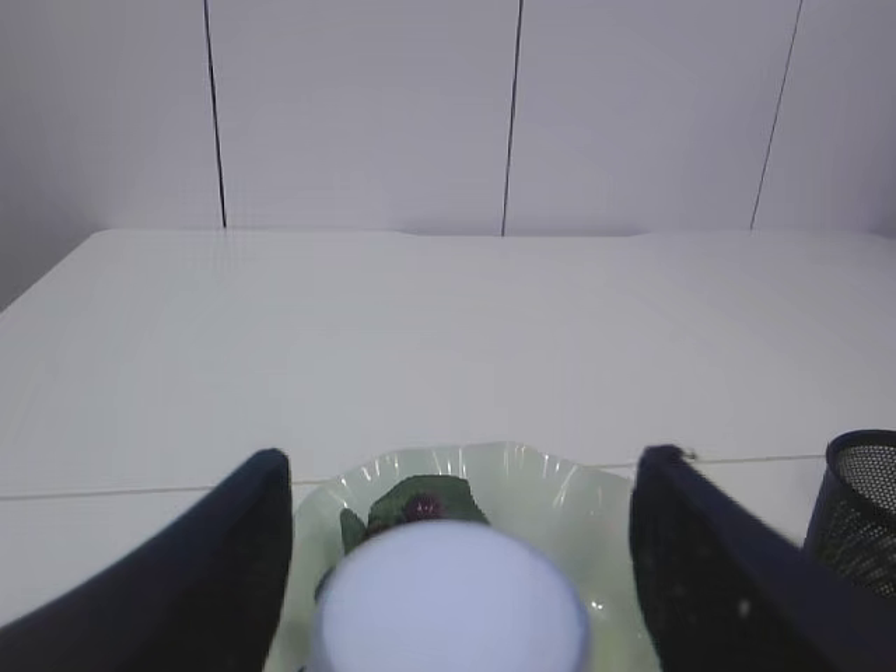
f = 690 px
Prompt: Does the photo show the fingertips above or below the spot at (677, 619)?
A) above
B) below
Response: A) above

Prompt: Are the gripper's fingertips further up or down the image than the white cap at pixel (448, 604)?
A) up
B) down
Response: A) up

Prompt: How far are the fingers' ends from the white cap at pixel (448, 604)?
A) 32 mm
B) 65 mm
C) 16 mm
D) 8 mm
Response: A) 32 mm

